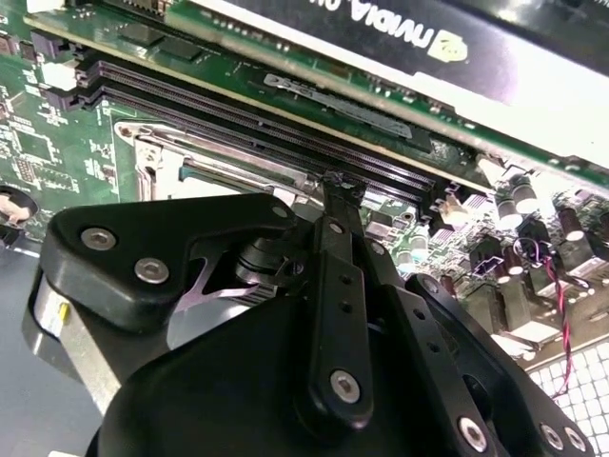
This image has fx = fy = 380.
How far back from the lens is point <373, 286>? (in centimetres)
10.6
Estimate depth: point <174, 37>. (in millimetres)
113
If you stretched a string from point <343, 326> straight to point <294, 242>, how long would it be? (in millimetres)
46
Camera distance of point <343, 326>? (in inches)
3.0
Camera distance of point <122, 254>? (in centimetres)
7.2
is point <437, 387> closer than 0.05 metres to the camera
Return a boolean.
False
